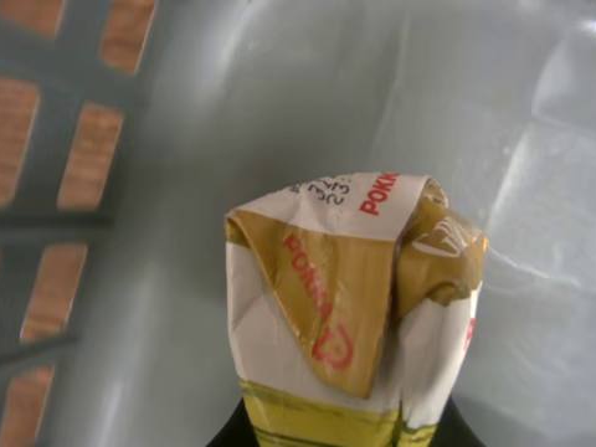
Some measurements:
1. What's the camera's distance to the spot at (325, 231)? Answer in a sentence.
Along the camera's viewing axis, the spot at (325, 231) is 6.8 cm out.
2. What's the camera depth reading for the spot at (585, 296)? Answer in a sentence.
The camera is separated from the spot at (585, 296) by 9.8 cm.
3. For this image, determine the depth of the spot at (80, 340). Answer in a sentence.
The camera depth at the spot at (80, 340) is 12.8 cm.
